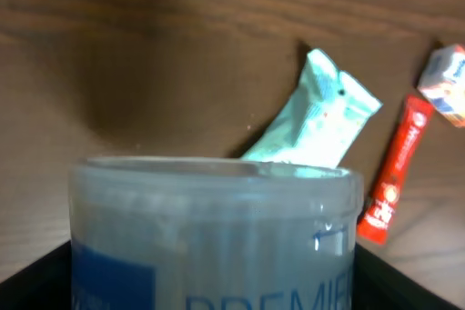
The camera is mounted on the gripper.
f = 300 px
If the pale white-green packet at pixel 316,127 should be pushed toward the small orange tissue pack at pixel 455,84, do the fingers go on its left or right side in the camera image? left
Seen from the camera, in which direction would pushing the pale white-green packet at pixel 316,127 sideways first bring it nearer to the small orange tissue pack at pixel 455,84: right or left? right
